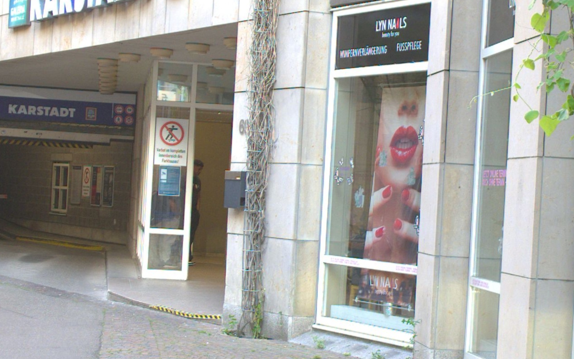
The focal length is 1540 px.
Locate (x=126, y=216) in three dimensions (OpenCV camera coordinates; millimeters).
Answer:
(-3423, 773, 32873)

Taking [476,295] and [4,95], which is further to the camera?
[4,95]

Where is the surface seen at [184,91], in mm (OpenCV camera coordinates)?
(-1453, -1245, 21948)

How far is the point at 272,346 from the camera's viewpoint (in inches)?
575

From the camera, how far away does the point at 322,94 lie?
600 inches

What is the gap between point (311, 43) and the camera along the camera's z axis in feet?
50.0

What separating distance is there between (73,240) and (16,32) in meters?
11.2

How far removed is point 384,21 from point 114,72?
10.2 meters

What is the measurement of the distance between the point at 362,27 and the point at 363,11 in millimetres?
306

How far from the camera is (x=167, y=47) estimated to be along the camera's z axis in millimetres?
19779

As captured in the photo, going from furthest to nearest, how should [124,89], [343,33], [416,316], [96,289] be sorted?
[124,89], [96,289], [343,33], [416,316]

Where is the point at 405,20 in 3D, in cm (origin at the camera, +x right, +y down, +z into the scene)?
(109, -145, 1421)

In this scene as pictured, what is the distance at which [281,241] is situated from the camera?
51.0 ft

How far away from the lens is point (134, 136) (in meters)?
29.8

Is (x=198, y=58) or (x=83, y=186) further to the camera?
(x=83, y=186)

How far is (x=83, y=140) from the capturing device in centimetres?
2965

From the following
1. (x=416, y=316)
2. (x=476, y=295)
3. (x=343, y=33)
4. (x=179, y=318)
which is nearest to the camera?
(x=476, y=295)

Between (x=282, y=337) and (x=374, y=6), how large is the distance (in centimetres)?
339

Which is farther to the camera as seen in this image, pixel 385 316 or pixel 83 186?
pixel 83 186

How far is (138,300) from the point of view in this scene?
1880cm

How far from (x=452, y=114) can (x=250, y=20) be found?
4560mm

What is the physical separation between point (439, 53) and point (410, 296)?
2.34m

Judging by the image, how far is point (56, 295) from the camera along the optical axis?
1973 centimetres
